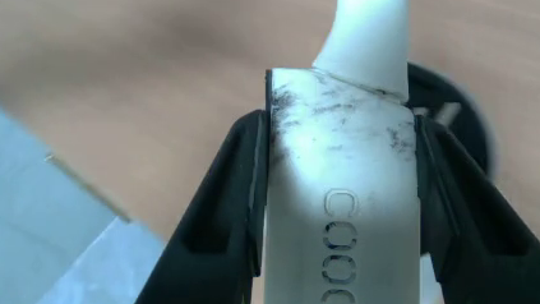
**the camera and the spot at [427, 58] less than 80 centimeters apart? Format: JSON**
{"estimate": true}

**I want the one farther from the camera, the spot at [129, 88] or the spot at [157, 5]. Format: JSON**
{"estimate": "spot at [157, 5]"}

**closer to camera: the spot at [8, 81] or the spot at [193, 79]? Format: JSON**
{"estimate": "spot at [193, 79]"}

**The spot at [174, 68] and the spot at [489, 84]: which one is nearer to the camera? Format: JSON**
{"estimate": "spot at [489, 84]"}

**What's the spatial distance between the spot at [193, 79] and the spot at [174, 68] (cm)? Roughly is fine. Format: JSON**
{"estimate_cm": 5}

